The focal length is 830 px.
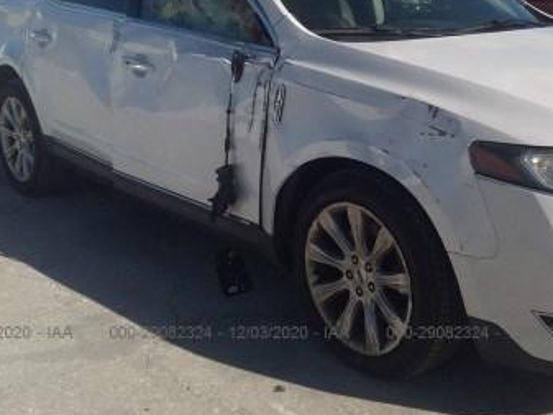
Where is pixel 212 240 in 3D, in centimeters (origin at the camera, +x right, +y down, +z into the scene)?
(-36, 18, 485)

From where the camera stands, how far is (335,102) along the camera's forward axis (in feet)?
10.3

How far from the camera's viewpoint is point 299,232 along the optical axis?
134 inches

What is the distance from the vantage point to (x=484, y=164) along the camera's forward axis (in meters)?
2.65

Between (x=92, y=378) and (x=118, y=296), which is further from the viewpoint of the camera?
(x=118, y=296)

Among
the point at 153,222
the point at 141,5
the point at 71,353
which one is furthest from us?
the point at 153,222

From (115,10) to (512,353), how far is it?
9.28 ft

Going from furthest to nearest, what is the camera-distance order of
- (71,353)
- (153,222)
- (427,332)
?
(153,222) → (71,353) → (427,332)

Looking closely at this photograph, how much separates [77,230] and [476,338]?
290cm

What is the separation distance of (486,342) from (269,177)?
1.14m

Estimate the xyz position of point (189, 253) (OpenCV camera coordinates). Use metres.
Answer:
(-0.47, 0.24, 4.68)

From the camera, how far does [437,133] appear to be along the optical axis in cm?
277

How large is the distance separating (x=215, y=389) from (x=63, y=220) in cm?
229

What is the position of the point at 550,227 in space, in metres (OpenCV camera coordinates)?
(0.85, 0.06, 2.54)

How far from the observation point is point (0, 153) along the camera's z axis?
5.97 metres

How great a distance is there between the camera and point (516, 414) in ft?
9.97

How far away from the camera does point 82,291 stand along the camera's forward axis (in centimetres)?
424

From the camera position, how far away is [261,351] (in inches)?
141

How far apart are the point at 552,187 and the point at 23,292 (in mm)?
2709

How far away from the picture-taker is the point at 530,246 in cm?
259

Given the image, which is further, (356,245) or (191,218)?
(191,218)

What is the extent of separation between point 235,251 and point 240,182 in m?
0.52

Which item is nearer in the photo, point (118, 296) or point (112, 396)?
point (112, 396)
